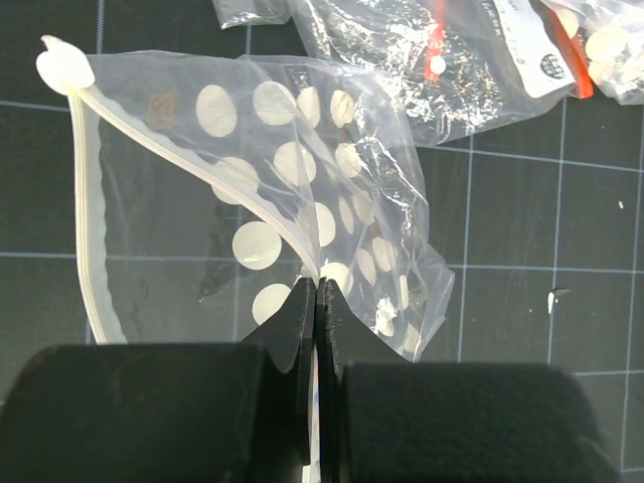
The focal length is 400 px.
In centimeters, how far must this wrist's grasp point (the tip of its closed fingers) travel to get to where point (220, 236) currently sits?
17.4

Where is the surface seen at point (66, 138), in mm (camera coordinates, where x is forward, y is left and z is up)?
(286, 188, 75)

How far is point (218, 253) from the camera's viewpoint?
0.309 m

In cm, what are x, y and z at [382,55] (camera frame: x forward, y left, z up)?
(32.5, -4.9, 15.3)

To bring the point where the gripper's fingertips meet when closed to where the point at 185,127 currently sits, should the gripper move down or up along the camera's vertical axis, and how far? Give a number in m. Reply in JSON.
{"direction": "up", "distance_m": 0.103}

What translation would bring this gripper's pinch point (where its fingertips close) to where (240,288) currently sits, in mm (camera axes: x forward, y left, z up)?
(167, 63, -20)

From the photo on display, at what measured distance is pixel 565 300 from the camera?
0.397 m

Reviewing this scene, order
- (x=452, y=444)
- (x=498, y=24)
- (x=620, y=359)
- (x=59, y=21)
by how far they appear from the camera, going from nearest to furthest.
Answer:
(x=452, y=444) → (x=59, y=21) → (x=498, y=24) → (x=620, y=359)

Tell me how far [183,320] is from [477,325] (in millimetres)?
265

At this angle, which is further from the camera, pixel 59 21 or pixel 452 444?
pixel 59 21

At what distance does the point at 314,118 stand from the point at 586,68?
0.907 feet

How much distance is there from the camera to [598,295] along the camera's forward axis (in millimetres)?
407

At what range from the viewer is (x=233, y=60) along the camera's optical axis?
0.310 metres

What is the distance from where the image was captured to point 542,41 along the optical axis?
0.361 metres

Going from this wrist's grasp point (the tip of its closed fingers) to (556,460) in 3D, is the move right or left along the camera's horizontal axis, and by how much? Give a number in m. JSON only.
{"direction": "right", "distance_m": 0.020}

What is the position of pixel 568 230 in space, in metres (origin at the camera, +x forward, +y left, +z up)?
(0.396, -0.248, 0.010)

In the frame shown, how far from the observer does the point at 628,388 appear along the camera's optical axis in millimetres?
420

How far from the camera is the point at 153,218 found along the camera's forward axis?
299mm

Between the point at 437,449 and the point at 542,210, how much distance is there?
0.417 metres

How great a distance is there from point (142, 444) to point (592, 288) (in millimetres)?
478

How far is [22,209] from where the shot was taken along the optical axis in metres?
0.281

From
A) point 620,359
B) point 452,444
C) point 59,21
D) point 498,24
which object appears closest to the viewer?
point 452,444

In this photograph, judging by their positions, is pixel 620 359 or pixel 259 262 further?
pixel 620 359

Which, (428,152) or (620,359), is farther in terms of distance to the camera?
(620,359)

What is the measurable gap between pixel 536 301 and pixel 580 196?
11.7 cm

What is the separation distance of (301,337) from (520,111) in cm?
36.0

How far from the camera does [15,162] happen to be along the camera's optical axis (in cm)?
27.9
